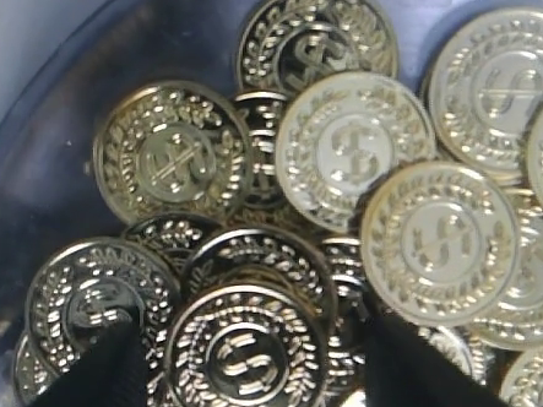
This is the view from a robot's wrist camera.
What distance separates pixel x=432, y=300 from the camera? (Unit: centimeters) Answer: Approx. 13.0 cm
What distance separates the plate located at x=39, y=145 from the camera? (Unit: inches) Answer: Approx. 5.0 in
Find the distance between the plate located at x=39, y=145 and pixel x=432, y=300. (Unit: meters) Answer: Approx. 0.089 m
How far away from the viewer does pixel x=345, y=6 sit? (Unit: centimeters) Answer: Approx. 12.7 cm
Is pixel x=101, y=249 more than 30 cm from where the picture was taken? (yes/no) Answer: No
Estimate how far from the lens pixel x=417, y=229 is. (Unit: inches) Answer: Approx. 5.1 in
